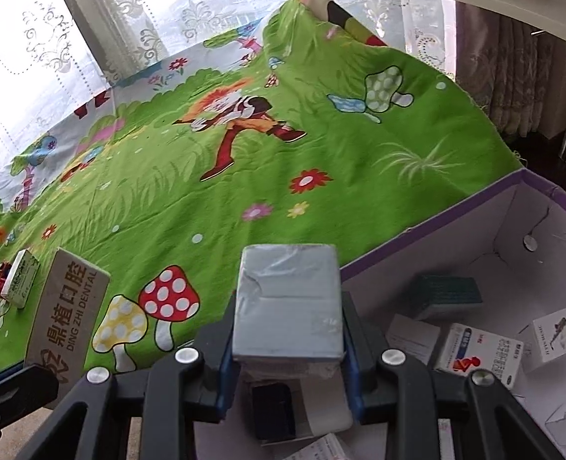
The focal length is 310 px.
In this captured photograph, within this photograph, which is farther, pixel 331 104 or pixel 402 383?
pixel 331 104

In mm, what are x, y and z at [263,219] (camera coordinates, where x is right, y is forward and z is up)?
(-15, 242, 8)

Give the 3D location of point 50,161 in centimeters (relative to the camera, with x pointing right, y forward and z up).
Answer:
(-54.2, 54.2, 15.2)

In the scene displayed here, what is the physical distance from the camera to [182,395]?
0.065 m

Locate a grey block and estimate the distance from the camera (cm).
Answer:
(290, 302), 9.2 cm

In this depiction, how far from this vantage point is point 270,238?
22.7 cm

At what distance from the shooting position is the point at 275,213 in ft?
0.800

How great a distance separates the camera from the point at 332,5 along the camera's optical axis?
313 millimetres

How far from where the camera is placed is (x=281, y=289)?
95 mm

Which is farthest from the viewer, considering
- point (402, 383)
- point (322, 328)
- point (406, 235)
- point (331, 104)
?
point (331, 104)

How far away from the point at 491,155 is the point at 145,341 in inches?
12.39

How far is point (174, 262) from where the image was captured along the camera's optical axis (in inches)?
9.63

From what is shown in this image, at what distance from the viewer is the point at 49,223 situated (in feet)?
1.267

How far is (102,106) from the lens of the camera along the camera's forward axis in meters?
0.568

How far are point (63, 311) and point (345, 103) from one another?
0.996 feet

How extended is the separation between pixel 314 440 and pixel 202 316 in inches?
5.43

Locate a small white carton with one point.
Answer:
(21,279)

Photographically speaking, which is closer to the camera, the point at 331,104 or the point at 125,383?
the point at 125,383

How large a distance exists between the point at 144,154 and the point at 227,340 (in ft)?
1.288
